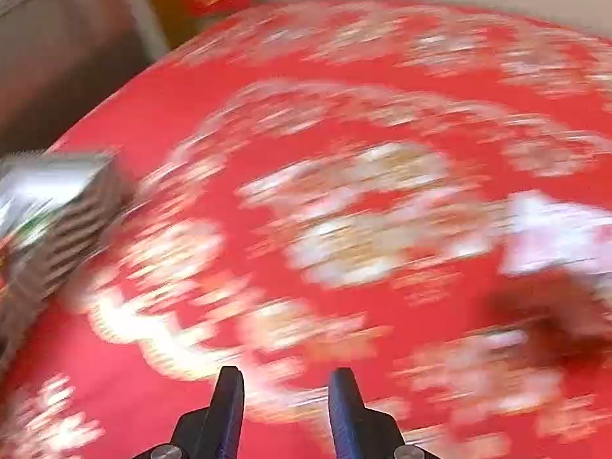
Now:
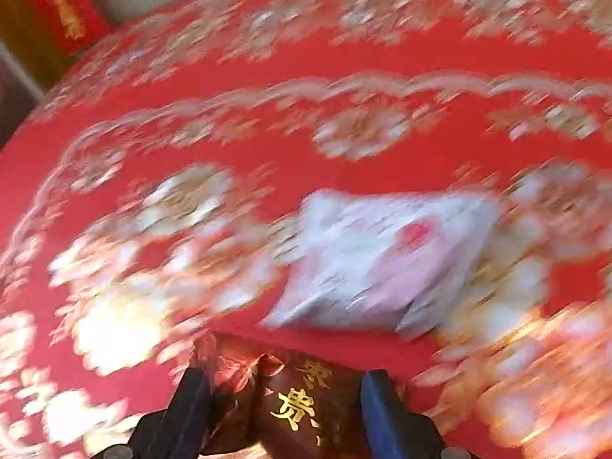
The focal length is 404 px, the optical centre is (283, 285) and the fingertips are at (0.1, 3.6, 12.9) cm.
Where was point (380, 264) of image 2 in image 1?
[591, 244]
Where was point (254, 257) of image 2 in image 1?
[476, 223]
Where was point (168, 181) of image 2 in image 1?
[378, 147]
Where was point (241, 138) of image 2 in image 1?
[443, 133]
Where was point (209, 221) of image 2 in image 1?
[430, 189]
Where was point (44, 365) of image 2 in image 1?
[242, 274]
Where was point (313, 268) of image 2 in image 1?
[539, 239]
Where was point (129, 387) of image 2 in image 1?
[363, 303]
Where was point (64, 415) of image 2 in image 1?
[271, 323]
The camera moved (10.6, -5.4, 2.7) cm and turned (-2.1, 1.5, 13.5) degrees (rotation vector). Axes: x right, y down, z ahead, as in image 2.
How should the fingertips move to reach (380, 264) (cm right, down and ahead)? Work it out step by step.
Match in image 1: (591, 244)
Lens distortion: too large to triangulate
Depth ~ 13.5 cm
Right of the camera = (x - centre x) * depth / focal length = (380 - 283) * 13.5 / 404 = 3.2 cm
Down from the camera = (y - centre y) * depth / focal length = (264 - 285) * 13.5 / 404 = -0.7 cm
Offset = (right, down, depth) - fingertips = (3.2, -0.7, 13.5) - (0.1, 3.6, 12.9) = (3.1, -4.3, 0.6) cm
Between the fingers? no
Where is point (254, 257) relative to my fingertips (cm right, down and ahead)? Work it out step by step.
Match in image 1: (476, 223)
Lens distortion: too large to triangulate
Depth ~ 18.3 cm
Right of the camera = (x - centre x) * depth / focal length = (254 - 283) * 18.3 / 404 = -1.3 cm
Down from the camera = (y - centre y) * depth / focal length = (257 - 285) * 18.3 / 404 = -1.3 cm
Offset = (right, down, depth) - fingertips = (-1.3, -1.3, 18.3) - (0.1, 3.6, 12.9) = (-1.4, -4.9, 5.4) cm
Between the fingers? no
